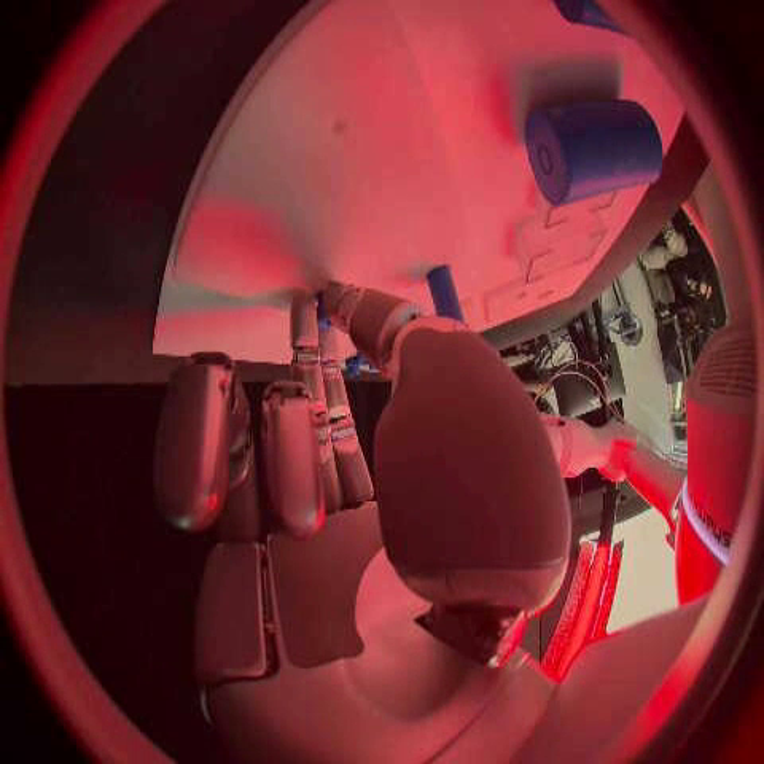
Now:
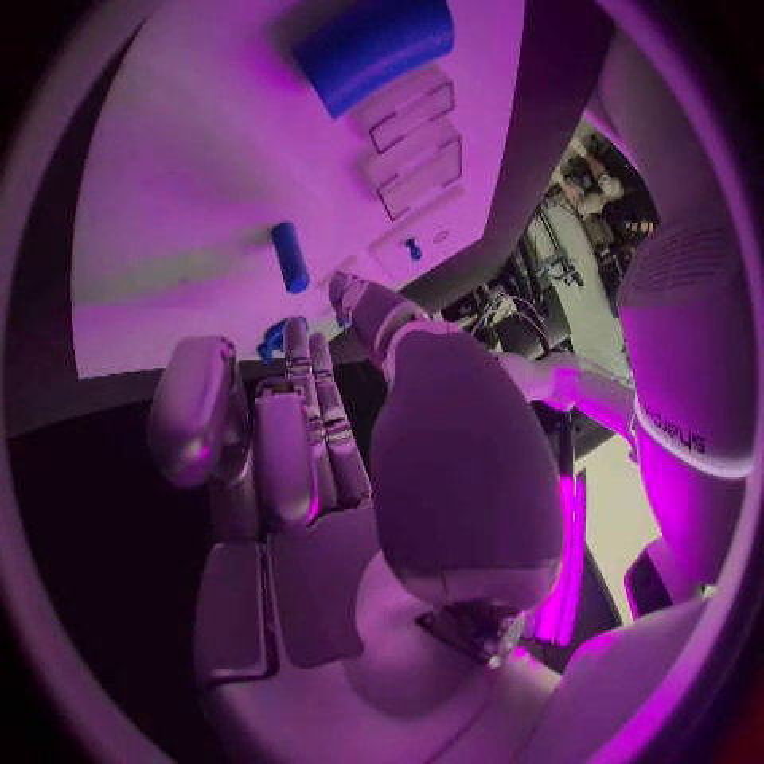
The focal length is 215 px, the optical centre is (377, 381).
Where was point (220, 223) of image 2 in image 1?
[377, 242]
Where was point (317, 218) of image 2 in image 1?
[461, 262]
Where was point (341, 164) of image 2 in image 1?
[505, 222]
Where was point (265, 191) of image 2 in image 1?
[434, 226]
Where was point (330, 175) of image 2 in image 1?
[492, 229]
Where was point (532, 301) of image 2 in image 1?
[597, 359]
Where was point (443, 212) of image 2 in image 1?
[556, 276]
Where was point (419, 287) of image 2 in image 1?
[503, 329]
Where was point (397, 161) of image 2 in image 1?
[554, 237]
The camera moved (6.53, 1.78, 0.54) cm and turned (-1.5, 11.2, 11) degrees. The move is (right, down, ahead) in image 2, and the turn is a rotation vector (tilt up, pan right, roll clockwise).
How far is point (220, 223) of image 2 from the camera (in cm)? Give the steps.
In image 1: (377, 242)
Lens distortion: too large to triangulate
Estimated depth ≈ 9.9 cm
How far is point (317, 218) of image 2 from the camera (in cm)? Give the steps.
In image 1: (461, 262)
Lens distortion: too large to triangulate
Estimated depth ≈ 14.4 cm
